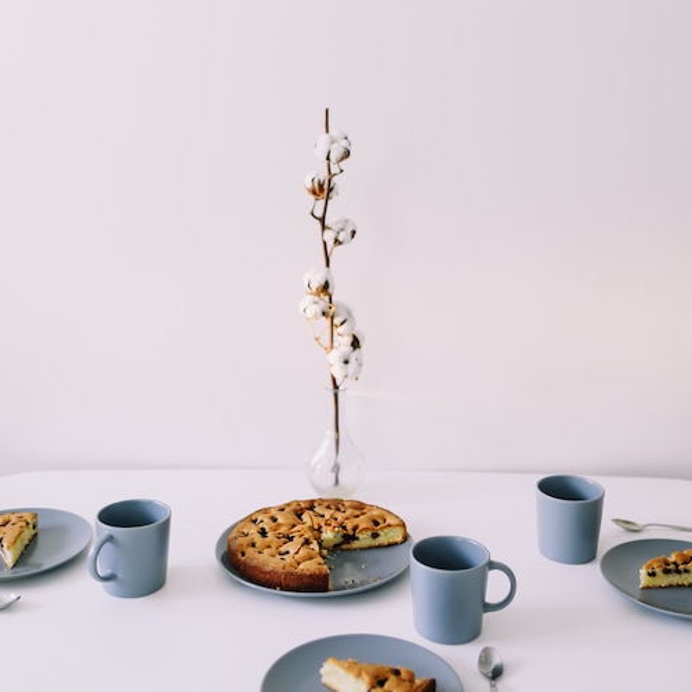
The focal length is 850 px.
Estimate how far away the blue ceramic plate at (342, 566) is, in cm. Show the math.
Edges: (216, 559), (407, 569)
True size: about 25.6 cm
Size in the image = sqrt((407 - 216)^2 + (569 - 559)^2) = 191 px
Distance from the camera = focal length * true size / size in the image = 850 * 25.6 / 191 = 113.9 cm
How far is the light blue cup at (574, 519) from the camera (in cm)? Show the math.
Edges: (568, 474), (568, 564)
True size: about 12.2 cm
Size in the image = 564 - 474 = 90 px
Distance from the camera = focal length * true size / size in the image = 850 * 12.2 / 90 = 115.2 cm
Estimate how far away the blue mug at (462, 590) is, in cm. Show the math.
Edges: (460, 536), (460, 644)
True size: about 12.2 cm
Size in the image = 644 - 536 = 108 px
Distance from the camera = focal length * true size / size in the image = 850 * 12.2 / 108 = 96.0 cm
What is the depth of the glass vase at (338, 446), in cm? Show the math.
Edges: (343, 394), (308, 480)
True size: about 15.1 cm
Size in the image = sqrt((343 - 308)^2 + (480 - 394)^2) = 93 px
Distance from the camera = focal length * true size / size in the image = 850 * 15.1 / 93 = 138.0 cm
